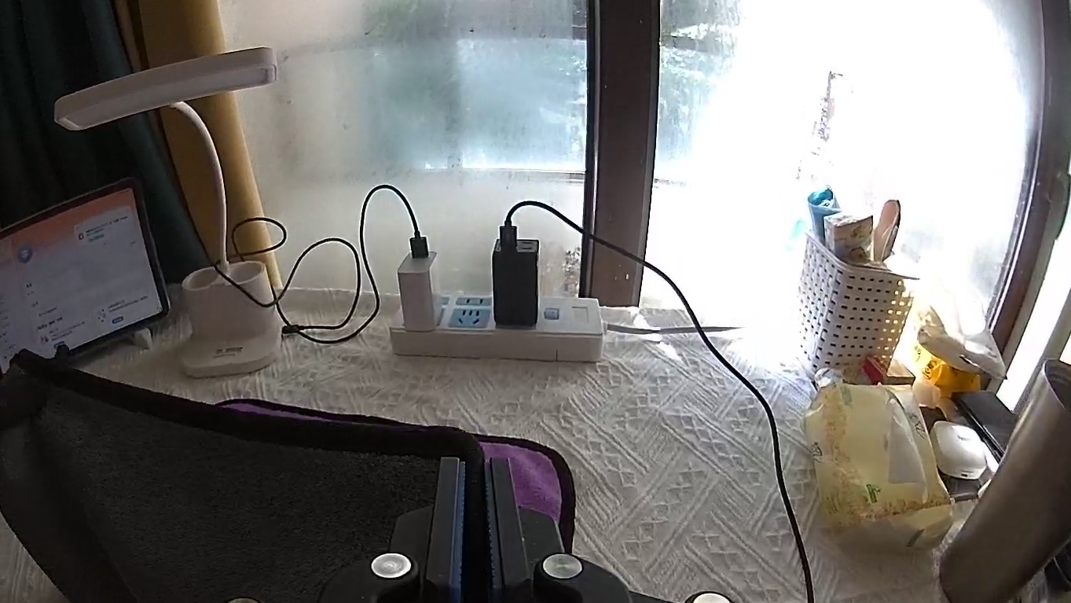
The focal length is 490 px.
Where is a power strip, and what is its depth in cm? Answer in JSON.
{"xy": [571, 330], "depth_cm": 40.9}
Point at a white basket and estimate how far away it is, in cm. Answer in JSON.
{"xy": [855, 309], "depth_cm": 31.4}
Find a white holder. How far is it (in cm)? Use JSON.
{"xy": [235, 337], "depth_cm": 44.2}
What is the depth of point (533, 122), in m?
0.53
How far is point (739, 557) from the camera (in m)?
0.23
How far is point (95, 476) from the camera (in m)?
0.15
